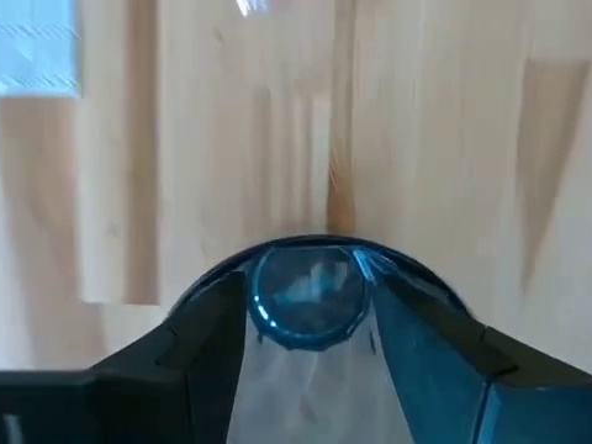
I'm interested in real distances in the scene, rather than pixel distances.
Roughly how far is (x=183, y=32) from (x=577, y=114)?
20.9 cm

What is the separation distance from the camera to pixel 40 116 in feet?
0.686

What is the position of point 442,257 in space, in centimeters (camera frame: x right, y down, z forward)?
(7.9, 1.9, 21.9)

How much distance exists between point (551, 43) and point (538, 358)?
20.3 cm

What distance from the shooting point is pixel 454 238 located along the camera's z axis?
0.218m

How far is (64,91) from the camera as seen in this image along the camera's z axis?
0.682ft

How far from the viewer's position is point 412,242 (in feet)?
0.716

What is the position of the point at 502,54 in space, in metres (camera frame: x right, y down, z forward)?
(0.106, -0.086, 0.207)

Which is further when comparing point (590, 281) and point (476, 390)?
point (590, 281)

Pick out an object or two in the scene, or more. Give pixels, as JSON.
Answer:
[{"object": "glass", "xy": [308, 294]}]

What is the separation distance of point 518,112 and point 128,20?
208 mm

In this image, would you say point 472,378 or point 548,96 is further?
point 548,96

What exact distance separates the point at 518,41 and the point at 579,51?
31 mm

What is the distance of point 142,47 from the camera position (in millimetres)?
205

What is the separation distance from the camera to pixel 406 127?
211 mm

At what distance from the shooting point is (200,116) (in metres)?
0.210

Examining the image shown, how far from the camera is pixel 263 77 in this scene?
0.681ft
